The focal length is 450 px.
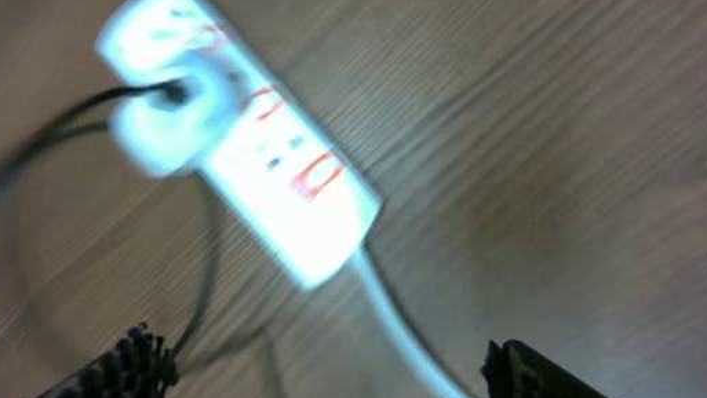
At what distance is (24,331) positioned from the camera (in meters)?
0.337

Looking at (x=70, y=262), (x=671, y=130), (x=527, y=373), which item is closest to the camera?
(x=527, y=373)

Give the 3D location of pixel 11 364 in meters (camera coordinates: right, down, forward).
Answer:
(-0.271, 0.131, 0.341)

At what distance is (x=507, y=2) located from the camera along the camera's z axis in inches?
10.69

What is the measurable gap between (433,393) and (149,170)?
24.7 cm

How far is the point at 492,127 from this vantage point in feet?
0.907

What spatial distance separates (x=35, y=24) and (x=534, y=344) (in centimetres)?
41.7

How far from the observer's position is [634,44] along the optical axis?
262mm

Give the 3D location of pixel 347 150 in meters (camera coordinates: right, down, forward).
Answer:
(-0.004, -0.031, 0.291)

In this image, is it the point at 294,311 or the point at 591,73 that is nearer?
the point at 591,73

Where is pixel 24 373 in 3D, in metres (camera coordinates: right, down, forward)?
(-0.260, 0.138, 0.339)

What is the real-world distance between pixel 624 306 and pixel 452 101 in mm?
160

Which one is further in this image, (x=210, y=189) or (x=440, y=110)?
(x=210, y=189)

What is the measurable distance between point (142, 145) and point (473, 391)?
0.835 feet

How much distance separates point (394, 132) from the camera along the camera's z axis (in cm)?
28.6

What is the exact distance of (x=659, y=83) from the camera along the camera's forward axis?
0.261 metres

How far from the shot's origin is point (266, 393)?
0.309 meters

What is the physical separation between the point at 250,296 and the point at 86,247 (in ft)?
0.439

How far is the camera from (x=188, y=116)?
251 mm

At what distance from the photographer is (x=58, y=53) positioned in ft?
1.053

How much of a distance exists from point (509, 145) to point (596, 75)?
6.3 centimetres

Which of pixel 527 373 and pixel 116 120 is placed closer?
pixel 527 373

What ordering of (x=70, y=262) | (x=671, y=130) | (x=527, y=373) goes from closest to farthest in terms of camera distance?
1. (x=527, y=373)
2. (x=671, y=130)
3. (x=70, y=262)
